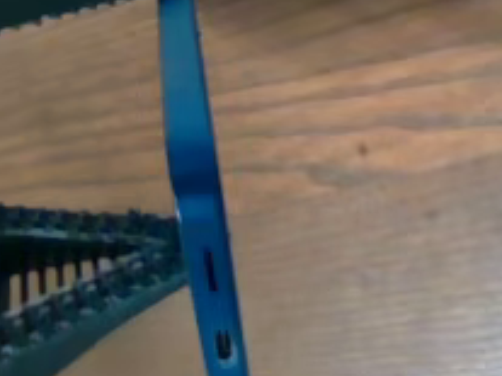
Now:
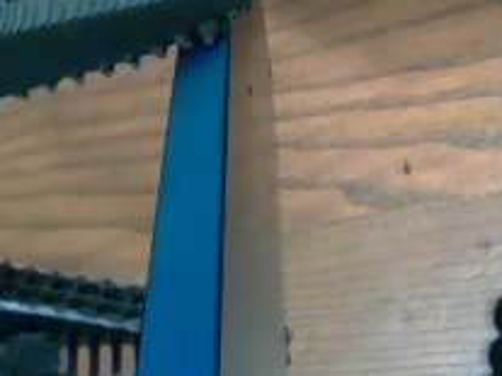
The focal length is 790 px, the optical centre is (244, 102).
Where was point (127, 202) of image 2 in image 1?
[110, 191]
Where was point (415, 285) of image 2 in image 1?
[371, 254]
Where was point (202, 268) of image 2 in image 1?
moved
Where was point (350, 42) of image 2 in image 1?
[312, 40]
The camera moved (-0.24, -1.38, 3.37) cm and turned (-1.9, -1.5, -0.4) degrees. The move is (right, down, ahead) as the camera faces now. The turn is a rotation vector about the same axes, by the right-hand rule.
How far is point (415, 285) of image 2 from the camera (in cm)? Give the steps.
Same point in image 1: (371, 254)
Lens distortion: small
With the camera's turn undone = (371, 254) rotated by (1.9, 1.5, 0.4) degrees = (391, 229)
Shift in y = 229 − 285 = -56 px
Pixels from centre = 229 − 102 = 127 px
Depth = (focal length × move down − pixels from centre × move ahead) ÷ shift = (790 × (-1.38) − 127 × 3.37) ÷ (-56) = (-1090.2 − 427.99) ÷ (-56) = -1518.19 ÷ (-56) = 27.1 cm
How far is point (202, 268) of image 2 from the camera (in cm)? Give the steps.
Same point in image 1: it moved, so can't triangulate
Depth ≈ 8.3 cm
